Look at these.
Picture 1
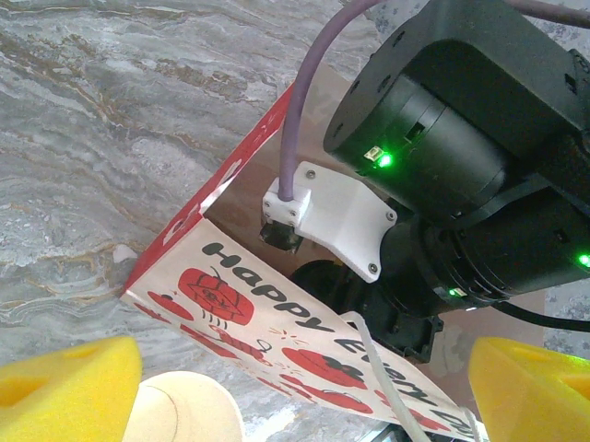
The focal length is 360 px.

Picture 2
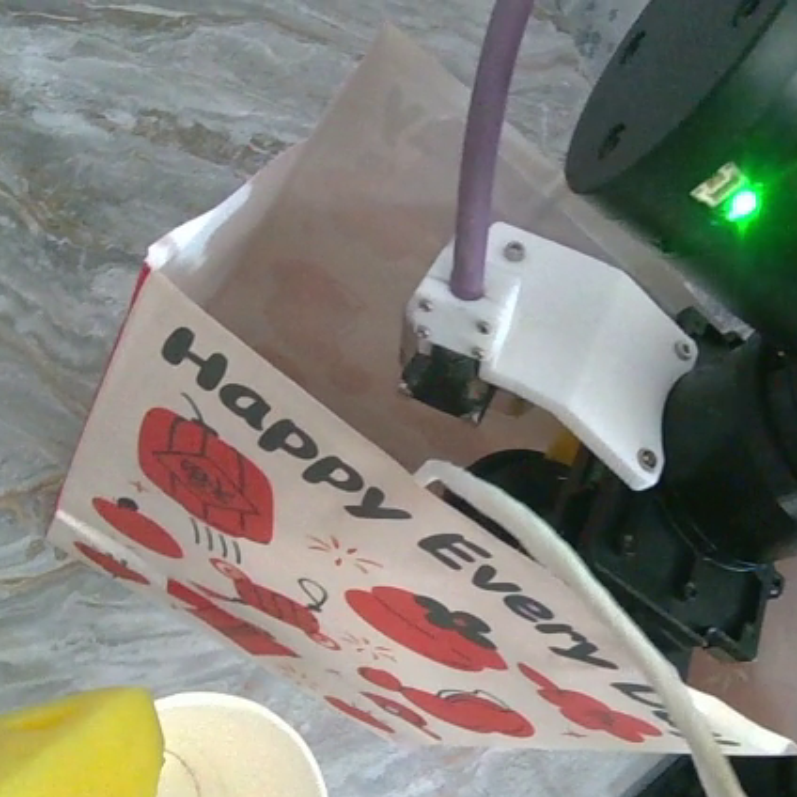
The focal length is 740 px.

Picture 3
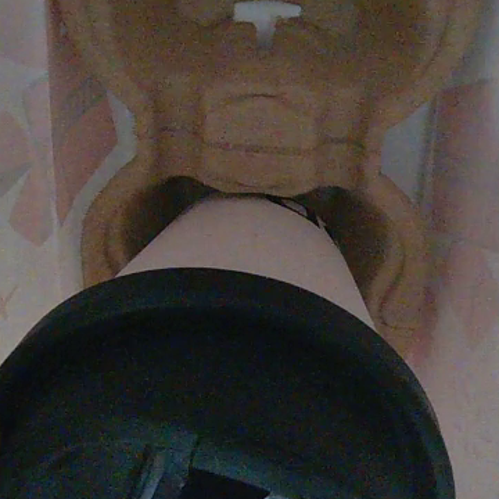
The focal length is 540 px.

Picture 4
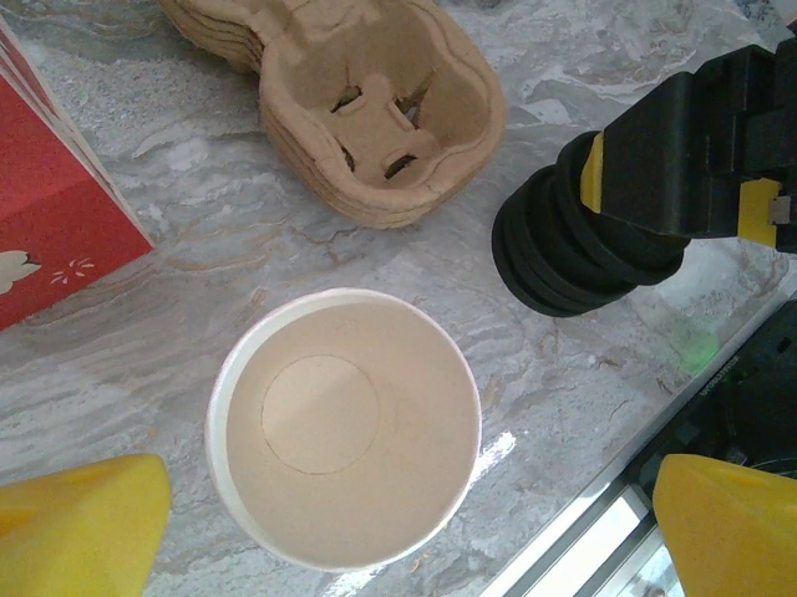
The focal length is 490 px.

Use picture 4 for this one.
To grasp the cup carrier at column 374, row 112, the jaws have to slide left.
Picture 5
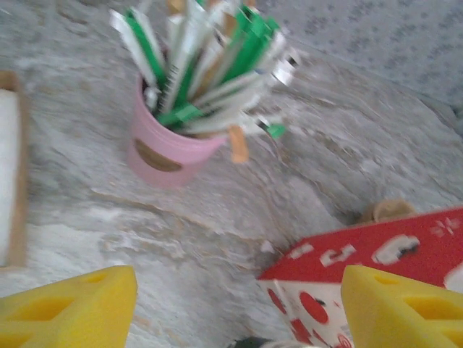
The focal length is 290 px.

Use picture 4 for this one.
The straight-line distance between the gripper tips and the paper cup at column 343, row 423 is 17.1 cm.
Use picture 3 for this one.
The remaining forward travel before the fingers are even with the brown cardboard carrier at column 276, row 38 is 10.4 cm.
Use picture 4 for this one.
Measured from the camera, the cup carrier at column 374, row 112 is 26.9 cm away.
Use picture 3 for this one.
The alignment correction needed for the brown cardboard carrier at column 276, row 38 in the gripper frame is 0.8 cm to the right and 4.7 cm up.
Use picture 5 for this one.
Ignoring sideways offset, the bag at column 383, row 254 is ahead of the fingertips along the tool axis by 13.1 cm.
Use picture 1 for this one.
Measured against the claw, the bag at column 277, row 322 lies left.
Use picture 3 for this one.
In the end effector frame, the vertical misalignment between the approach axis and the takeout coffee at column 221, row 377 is 1.6 cm up.
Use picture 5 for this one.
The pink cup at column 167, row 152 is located 20.6 cm from the end effector's fingertips.
